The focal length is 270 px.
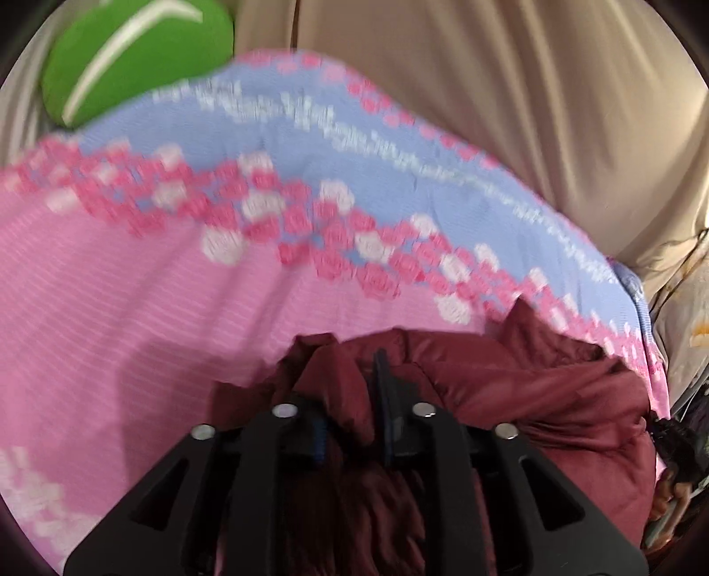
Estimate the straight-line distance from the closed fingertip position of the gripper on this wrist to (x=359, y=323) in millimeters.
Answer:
48

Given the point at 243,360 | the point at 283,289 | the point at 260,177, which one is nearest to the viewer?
the point at 243,360

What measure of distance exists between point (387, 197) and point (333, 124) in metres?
0.140

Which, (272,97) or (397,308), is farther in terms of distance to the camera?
(272,97)

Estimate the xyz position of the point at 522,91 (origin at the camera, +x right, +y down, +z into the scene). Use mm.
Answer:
(269, -317, 280)

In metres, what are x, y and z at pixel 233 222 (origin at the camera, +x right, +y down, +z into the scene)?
(-0.088, -0.050, 0.181)

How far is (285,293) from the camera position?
168mm

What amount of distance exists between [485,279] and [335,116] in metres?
0.280

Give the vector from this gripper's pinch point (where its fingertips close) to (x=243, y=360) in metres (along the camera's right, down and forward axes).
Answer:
(-0.058, 0.002, 0.002)

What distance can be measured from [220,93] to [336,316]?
0.350 meters

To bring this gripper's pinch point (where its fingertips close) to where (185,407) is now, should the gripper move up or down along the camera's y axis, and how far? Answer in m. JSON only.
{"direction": "down", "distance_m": 0.022}

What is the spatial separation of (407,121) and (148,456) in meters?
0.494

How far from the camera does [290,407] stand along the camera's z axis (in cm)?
8.0

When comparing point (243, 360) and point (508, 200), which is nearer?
point (243, 360)

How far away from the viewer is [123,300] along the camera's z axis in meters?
0.109

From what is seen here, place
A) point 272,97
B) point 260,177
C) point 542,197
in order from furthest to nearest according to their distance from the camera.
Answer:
point 542,197, point 272,97, point 260,177

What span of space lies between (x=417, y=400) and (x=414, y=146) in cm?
36.5

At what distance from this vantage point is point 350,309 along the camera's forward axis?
7.12 inches

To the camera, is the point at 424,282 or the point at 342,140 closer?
the point at 424,282

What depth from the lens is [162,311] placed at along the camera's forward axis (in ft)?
0.408

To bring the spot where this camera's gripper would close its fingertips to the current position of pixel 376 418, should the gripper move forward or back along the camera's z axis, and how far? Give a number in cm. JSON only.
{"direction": "back", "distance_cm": 4.3}

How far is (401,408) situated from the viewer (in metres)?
0.085

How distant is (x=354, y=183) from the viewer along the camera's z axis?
26.1cm

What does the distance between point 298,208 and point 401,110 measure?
31.0cm

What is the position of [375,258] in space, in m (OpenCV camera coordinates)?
(0.017, -0.026, 0.217)

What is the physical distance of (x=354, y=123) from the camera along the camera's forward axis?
32.1 centimetres

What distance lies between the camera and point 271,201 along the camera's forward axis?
0.681 ft
